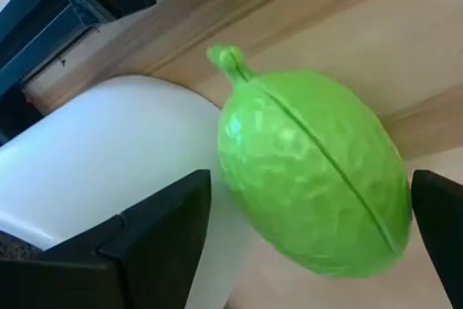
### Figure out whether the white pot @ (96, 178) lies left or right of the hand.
Left

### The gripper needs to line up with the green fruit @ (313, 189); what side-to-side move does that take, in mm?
Left: 3 millimetres

